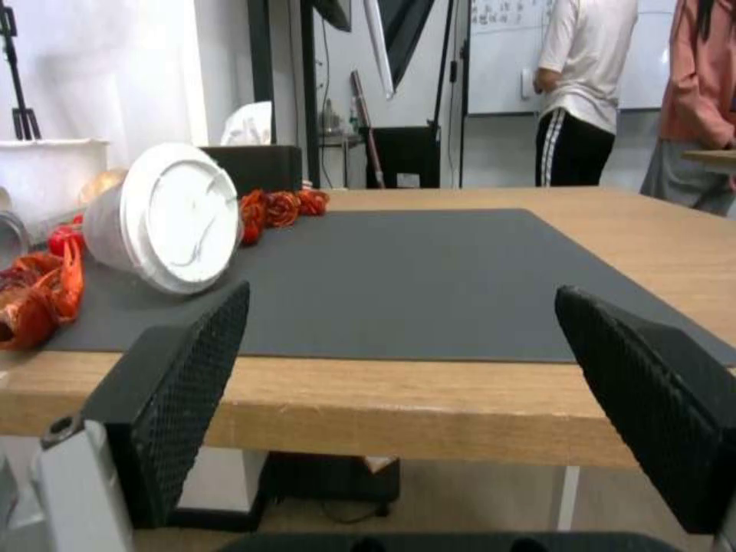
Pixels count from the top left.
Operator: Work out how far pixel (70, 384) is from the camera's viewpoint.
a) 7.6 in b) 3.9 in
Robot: a
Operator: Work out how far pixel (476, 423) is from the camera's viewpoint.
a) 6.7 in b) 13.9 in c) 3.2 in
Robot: a
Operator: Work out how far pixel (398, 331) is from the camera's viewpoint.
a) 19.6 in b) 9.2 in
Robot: b
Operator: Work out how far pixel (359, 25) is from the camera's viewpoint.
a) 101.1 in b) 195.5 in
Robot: a
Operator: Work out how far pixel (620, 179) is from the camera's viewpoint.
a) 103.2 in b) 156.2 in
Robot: a
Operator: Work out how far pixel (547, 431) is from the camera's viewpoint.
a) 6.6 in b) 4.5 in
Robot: a
